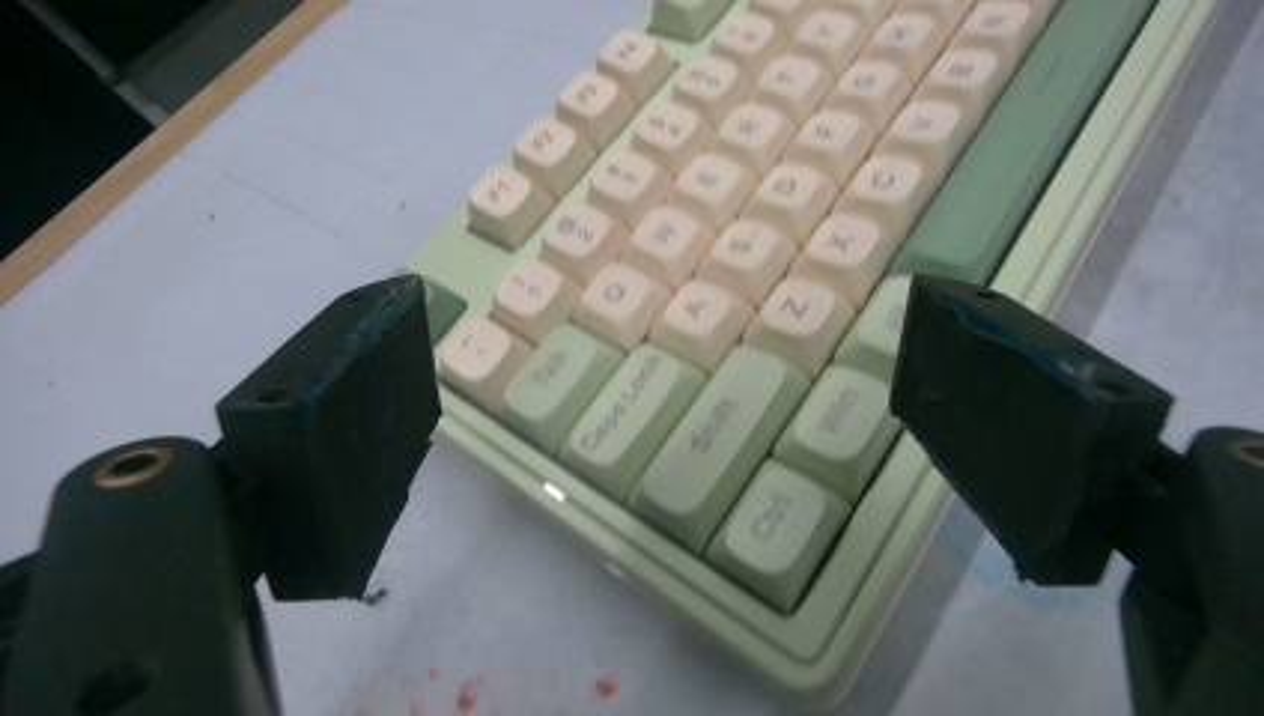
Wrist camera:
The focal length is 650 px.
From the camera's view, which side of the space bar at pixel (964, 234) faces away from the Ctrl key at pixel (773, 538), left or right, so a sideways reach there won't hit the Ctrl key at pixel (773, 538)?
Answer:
Right.
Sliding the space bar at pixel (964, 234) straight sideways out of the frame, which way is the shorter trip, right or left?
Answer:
Right.
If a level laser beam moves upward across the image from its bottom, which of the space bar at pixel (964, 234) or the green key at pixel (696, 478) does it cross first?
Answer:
The green key.
